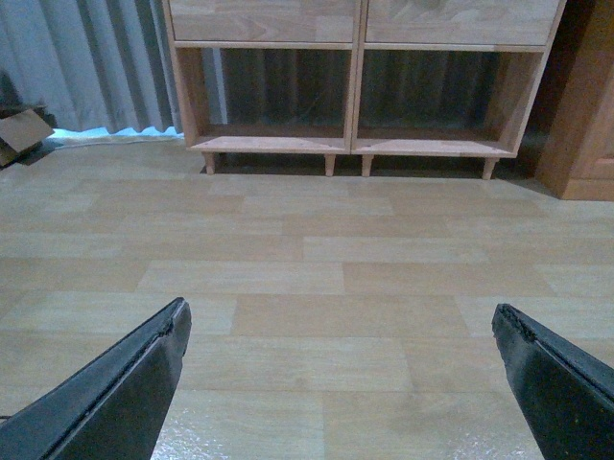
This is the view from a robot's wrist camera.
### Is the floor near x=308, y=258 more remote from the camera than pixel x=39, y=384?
yes

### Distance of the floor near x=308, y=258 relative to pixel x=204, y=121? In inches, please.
I'd say 34.9in.

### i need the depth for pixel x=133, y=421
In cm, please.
Somewhere near 7.6cm.

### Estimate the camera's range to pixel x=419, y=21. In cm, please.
Roughly 113.0cm.

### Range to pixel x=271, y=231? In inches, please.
It's 43.1in away.

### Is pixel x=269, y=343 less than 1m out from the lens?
yes

